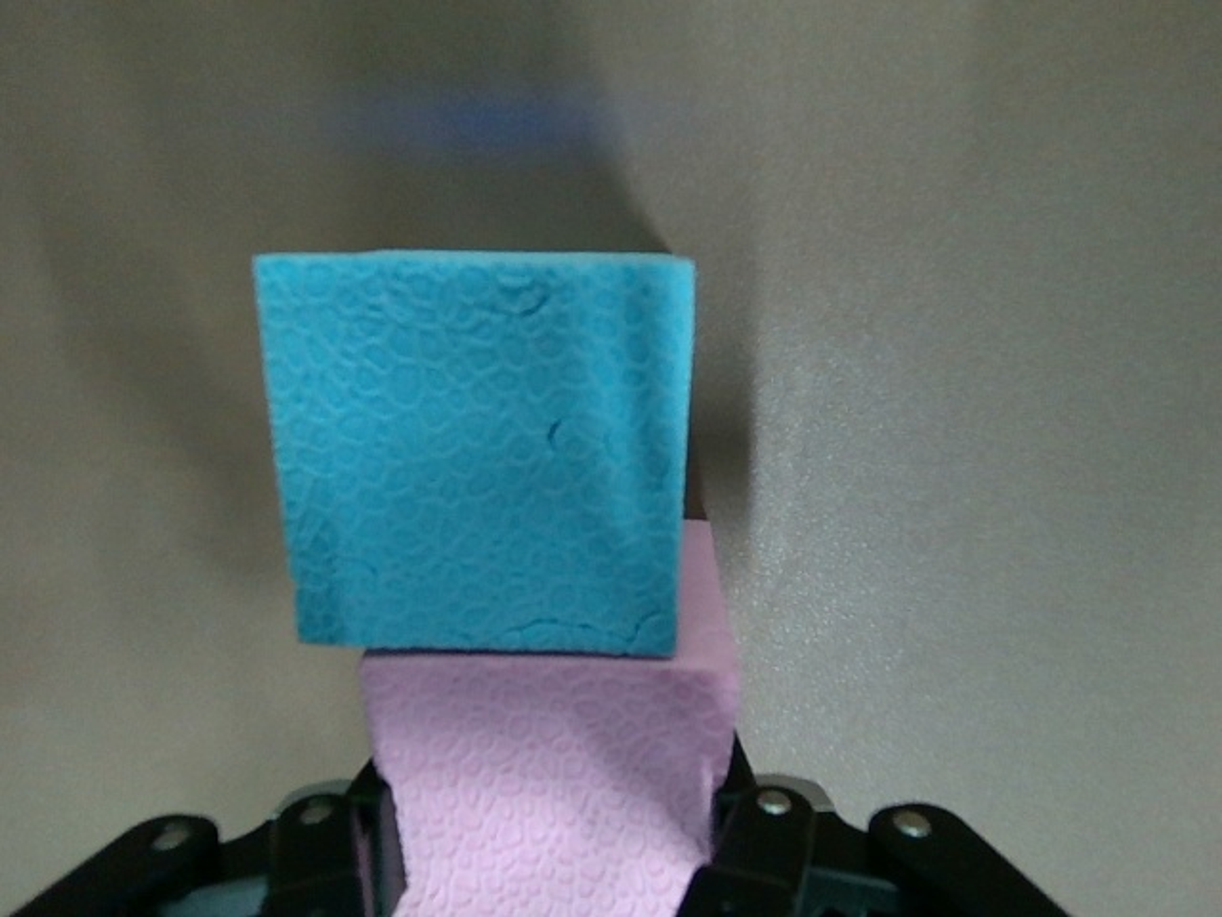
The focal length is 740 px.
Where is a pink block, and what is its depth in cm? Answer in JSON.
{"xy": [554, 782], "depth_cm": 11.5}
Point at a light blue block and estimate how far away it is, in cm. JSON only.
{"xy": [482, 405], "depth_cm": 10.4}
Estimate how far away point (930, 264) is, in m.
0.156
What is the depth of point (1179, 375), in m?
0.162
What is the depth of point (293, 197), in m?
0.156
